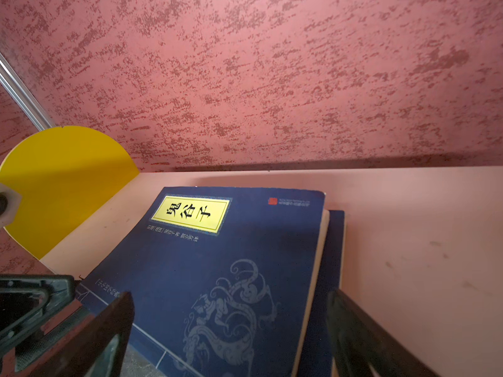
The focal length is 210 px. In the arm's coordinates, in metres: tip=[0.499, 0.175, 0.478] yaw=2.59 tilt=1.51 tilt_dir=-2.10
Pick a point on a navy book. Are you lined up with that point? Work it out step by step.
Navy book: at (215, 263)
Going straight down, the gripper lands at: (250, 345)
Error right in the picture ≈ -0.021 m
Error up in the picture ≈ 0.050 m
Picture right, in the arm's axes = (cos(yaw), sin(yaw)) = (cos(2.59), sin(2.59)) = (-0.852, 0.524)
Picture up, in the arm's axes = (-sin(yaw), cos(yaw)) = (-0.524, -0.852)
Move = error right × picture right + error up × picture up = -0.021 × (-0.852, 0.524) + 0.050 × (-0.524, -0.852) = (-0.008, -0.054) m
Target = tip + move = (0.499, 0.175) + (-0.008, -0.054) = (0.491, 0.121) m
Distance to move = √((-0.008)² + (-0.054)²) = 0.055 m
Lined up (within 0.02 m)? 0.055 ≥ 0.02, so no
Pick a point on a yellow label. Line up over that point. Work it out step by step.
Yellow label: at (198, 214)
Going straight down, the gripper lands at: (250, 345)
Error right in the picture ≈ -0.039 m
Error up in the picture ≈ 0.103 m
Picture right, in the arm's axes = (cos(yaw), sin(yaw)) = (cos(2.59), sin(2.59)) = (-0.852, 0.524)
Picture up, in the arm's axes = (-sin(yaw), cos(yaw)) = (-0.524, -0.852)
Move = error right × picture right + error up × picture up = -0.039 × (-0.852, 0.524) + 0.103 × (-0.524, -0.852) = (-0.021, -0.108) m
Target = tip + move = (0.499, 0.175) + (-0.021, -0.108) = (0.478, 0.067) m
Distance to move = √((-0.021)² + (-0.108)²) = 0.110 m
Lined up before moving (within 0.02 m)? 0.110 ≥ 0.02, so no
